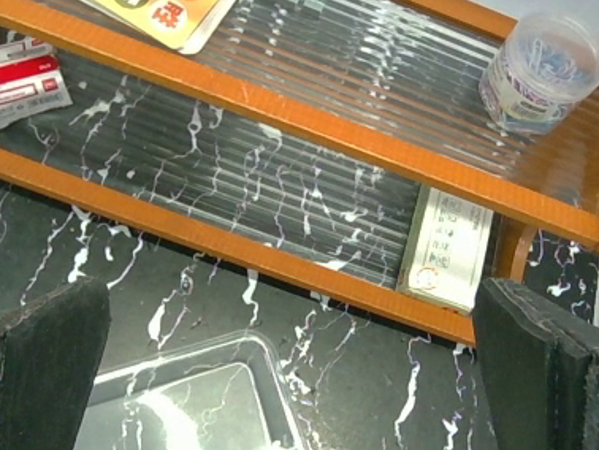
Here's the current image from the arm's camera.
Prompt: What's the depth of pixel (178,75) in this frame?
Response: 35.5 cm

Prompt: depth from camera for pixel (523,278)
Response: 52.8 cm

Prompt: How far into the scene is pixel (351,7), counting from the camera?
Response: 40.4 cm

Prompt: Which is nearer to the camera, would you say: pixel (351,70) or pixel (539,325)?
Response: Pixel (539,325)

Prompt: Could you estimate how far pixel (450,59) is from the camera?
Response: 40.5 cm

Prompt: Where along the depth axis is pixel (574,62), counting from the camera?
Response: 35.3 cm

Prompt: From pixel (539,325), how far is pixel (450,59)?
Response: 32.7 cm

